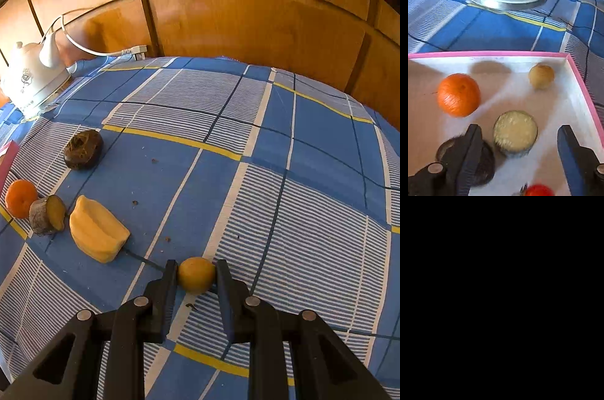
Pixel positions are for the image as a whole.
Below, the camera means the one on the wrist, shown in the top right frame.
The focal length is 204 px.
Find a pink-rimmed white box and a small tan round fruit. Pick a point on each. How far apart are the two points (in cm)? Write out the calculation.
Pink-rimmed white box: at (484, 54), depth ~ 20.7 cm
Small tan round fruit: at (541, 77), depth ~ 20.8 cm
Offset across the image ~ 6.3 cm
Depth offset = 20.8 - 20.7 = 0.1 cm
Total distance = sqrt(offset across the image**2 + depth offset**2) = sqrt(6.3**2 + 0.1**2) = 6.3 cm
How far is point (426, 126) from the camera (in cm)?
17.0
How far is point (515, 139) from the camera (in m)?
0.152
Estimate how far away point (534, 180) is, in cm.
15.7
